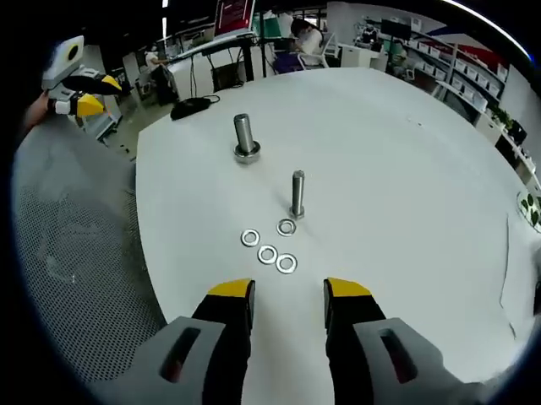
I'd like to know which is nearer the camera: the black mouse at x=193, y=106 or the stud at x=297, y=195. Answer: The stud.
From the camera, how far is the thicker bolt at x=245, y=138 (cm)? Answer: 20.9 cm.
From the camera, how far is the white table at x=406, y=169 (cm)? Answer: 21.8 cm.
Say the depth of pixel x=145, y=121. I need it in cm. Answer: 222.5 cm.
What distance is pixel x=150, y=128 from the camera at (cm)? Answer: 36.3 cm.
